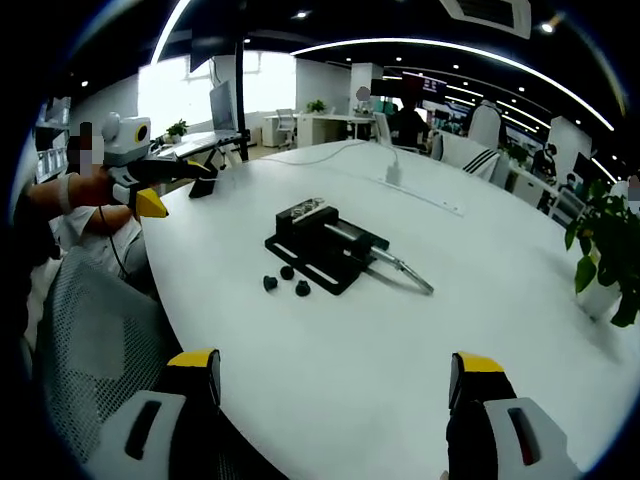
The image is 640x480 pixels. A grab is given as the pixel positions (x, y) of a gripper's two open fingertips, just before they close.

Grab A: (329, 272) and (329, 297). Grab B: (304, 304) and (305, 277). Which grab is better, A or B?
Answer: B

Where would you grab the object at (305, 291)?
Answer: [[298, 277], [306, 305]]

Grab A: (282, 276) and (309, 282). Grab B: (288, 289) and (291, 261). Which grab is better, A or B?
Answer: B

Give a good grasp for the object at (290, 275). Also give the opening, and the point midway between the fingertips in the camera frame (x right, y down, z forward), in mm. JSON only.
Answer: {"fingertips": [[273, 273], [302, 274]], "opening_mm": 39, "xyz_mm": [-57, 27, 274]}

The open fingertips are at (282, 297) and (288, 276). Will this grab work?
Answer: No

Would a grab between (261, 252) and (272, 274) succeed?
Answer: No

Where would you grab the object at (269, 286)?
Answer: [[267, 295], [273, 275]]

